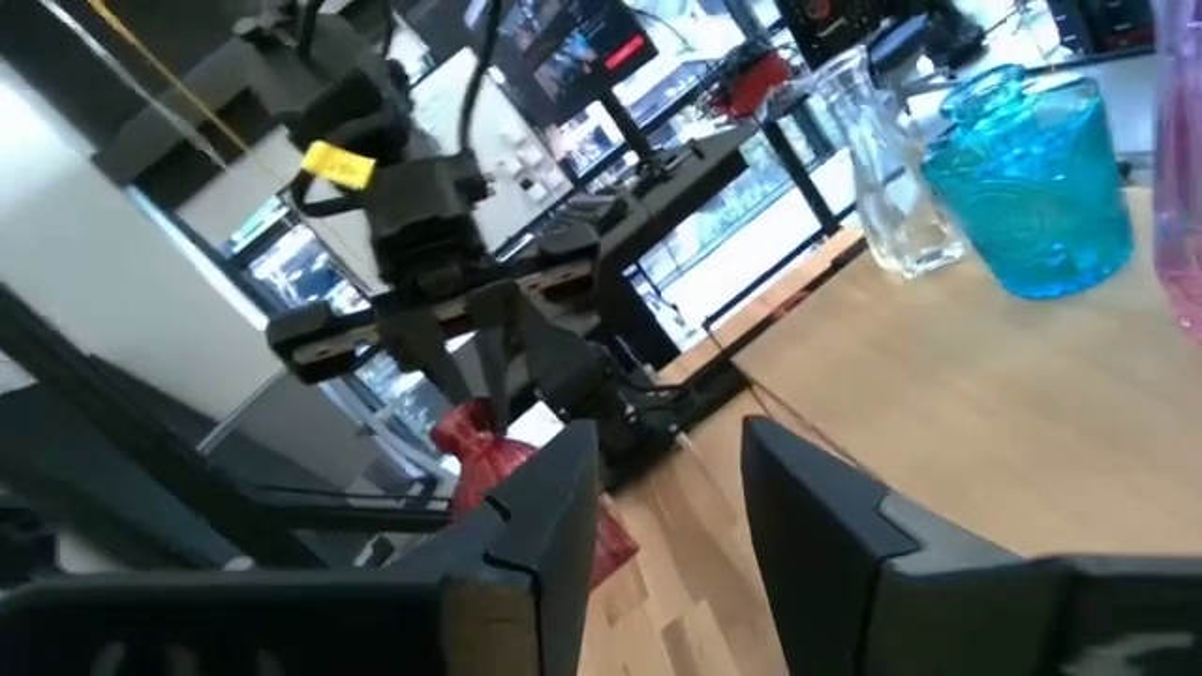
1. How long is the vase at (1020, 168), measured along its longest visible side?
0.103 m
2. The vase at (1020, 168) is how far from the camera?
0.243 m
